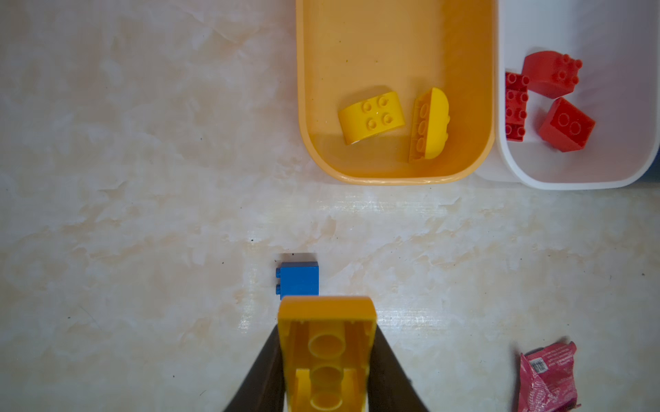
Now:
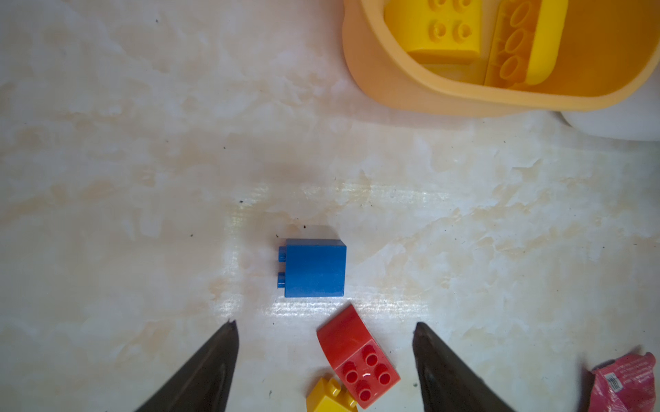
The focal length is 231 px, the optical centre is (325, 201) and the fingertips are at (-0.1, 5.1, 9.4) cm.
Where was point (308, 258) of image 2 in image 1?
[294, 275]
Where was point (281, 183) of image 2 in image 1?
[276, 227]
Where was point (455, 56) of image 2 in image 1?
[386, 136]
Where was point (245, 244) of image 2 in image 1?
[255, 267]
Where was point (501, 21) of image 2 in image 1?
[416, 111]
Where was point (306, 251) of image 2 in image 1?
[292, 270]
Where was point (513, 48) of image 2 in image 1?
[421, 132]
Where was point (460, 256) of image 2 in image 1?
[404, 270]
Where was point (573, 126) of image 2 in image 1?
[477, 175]
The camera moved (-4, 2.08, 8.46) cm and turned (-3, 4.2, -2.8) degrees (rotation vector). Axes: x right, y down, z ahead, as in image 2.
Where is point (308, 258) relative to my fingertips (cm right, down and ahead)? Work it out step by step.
In image 1: (294, 275)
Lens distortion: small
Corrected for the turn = (294, 275) rotated by (3, -4.2, 2.8) degrees = (274, 261)
Parallax in x = 274 - 308 = -34 px
Pixels from centre = 274 - 325 = -51 px
Depth = (focal length · move right - pixels from centre · move ahead) / parallax = (231 · (-4) - (-51) · 8.46) / (-34) = (-924 - (-431.46)) / (-34) = -492.54 / (-34) = 14.5 cm
Right of the camera ≈ -1.1 cm
Down from the camera ≈ 3.4 cm
Offset = (right, down, depth) - fingertips = (-1.1, 3.4, 14.5) - (-0.1, 5.1, 9.4) = (-1.0, -1.7, 5.1) cm
Would closing now pinch that exact spot? no
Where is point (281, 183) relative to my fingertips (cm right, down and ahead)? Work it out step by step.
In image 1: (276, 227)
Lens distortion: small, but non-square pixels can throw off triangulation
Depth by eye ≈ 15.3 cm
Right of the camera = (x - centre x) · depth / focal length = (281 - 325) · 15.3 / 231 = -2.9 cm
Down from the camera = (y - centre y) · depth / focal length = (183 - 201) · 15.3 / 231 = -1.2 cm
Offset = (right, down, depth) - fingertips = (-2.9, -1.2, 15.3) - (-0.1, 5.1, 9.4) = (-2.8, -6.3, 5.9) cm
Would closing now pinch that exact spot? no
